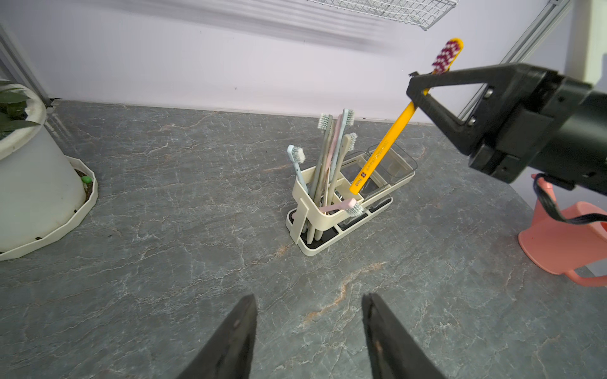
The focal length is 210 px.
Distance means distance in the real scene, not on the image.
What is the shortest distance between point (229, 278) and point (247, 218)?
97 mm

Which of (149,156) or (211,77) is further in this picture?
(211,77)

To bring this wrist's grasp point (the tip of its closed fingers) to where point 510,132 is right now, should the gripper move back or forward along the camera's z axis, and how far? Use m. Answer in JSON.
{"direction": "forward", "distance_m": 0.049}

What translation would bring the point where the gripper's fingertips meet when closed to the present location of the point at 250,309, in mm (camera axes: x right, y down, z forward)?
(-23, -4, -8)

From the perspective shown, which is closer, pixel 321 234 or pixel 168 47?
pixel 321 234

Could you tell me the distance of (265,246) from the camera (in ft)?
1.136

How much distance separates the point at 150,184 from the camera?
36.8 centimetres

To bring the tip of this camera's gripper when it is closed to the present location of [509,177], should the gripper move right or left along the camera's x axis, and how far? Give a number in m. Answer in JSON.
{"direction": "right", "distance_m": 0.147}

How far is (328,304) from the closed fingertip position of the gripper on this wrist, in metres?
0.248

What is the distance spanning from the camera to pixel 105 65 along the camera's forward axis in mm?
442

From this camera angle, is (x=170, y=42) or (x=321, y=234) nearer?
(x=321, y=234)

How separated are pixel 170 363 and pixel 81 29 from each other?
21.88 inches

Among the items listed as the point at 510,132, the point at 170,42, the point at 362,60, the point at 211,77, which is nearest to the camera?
the point at 510,132

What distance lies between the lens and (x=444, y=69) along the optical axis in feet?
0.583

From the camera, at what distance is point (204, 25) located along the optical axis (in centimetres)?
43.5

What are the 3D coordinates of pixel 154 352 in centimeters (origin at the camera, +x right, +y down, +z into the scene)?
(-17.4, 17.8, 24.3)

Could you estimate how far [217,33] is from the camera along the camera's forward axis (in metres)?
0.449

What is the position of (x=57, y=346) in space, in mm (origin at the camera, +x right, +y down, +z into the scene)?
(-269, 162, 230)

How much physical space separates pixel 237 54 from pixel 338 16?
24.1cm

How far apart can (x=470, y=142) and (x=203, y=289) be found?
13.37 inches

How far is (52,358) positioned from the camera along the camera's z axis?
0.224 m

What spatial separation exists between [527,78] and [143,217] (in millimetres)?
457

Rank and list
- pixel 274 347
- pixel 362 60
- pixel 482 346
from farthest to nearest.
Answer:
pixel 362 60 > pixel 482 346 > pixel 274 347

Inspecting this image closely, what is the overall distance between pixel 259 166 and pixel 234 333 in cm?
39.1

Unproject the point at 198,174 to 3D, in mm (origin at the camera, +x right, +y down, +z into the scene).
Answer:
(-204, -21, 402)

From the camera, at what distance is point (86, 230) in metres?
0.304

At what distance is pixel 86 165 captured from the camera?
365 millimetres
